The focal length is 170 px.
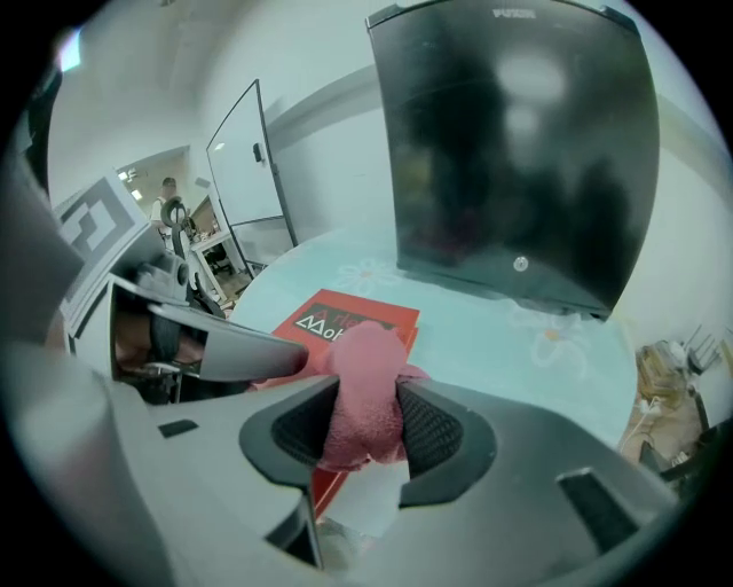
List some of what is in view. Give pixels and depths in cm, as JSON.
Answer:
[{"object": "cloth", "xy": [364, 380], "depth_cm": 9.8}, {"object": "book", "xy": [345, 315], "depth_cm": 22.2}]

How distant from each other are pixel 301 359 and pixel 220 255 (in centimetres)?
330.3

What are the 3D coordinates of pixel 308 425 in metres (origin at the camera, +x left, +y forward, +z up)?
(0.028, 0.068, -0.065)

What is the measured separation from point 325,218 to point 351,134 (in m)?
0.56

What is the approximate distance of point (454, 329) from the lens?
221 mm

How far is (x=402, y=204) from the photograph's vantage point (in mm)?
257

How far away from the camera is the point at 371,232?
2.083ft

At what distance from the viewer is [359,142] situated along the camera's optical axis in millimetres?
749

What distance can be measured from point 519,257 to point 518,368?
14.6 cm

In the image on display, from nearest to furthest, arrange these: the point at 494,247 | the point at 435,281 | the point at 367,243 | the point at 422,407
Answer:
the point at 422,407
the point at 494,247
the point at 435,281
the point at 367,243

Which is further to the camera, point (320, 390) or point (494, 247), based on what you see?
point (494, 247)

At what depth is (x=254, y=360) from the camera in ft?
0.29

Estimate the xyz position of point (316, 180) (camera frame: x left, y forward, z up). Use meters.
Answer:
(0.332, 1.012, 0.733)

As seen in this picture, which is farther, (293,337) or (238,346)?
(293,337)

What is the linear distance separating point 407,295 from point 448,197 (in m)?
0.17

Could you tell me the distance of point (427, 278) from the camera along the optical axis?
0.33m

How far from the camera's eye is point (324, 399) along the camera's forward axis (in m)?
0.08

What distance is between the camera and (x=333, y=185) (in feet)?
3.19
